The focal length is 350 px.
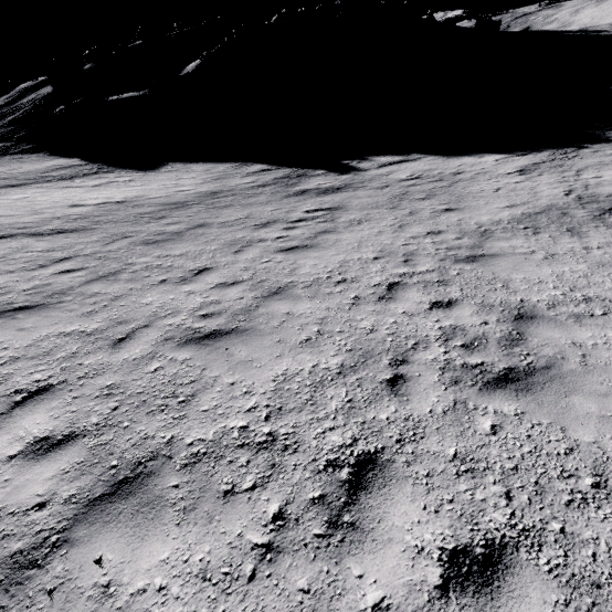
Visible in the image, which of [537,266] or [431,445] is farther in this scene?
[537,266]

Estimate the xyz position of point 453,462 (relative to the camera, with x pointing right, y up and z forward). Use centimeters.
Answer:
(138, -147, 341)

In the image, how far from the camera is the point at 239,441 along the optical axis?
3.68 metres

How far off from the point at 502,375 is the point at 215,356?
3741 mm

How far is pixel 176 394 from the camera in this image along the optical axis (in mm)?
4313

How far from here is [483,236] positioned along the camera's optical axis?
9178 millimetres

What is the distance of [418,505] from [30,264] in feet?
33.1

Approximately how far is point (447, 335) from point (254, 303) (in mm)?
3254

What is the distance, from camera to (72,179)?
2206 cm

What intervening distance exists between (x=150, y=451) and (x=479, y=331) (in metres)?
4.66

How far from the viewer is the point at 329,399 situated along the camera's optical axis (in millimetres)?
4191

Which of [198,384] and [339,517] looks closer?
[339,517]

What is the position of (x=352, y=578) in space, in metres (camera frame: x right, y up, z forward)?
(0.33, -1.95, 2.58)

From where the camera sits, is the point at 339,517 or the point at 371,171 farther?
the point at 371,171

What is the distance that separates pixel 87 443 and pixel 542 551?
4195 millimetres

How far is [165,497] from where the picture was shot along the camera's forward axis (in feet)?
10.3

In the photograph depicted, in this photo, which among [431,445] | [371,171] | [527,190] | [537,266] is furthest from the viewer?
[371,171]

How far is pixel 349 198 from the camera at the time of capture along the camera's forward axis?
1353cm

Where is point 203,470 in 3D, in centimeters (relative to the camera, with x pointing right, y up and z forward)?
(-99, -157, 338)

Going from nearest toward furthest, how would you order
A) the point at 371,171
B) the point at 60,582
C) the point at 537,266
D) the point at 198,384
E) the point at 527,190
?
the point at 60,582, the point at 198,384, the point at 537,266, the point at 527,190, the point at 371,171

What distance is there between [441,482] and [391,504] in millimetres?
522

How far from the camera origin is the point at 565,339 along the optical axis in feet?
16.8

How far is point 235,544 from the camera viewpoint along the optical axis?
2792mm
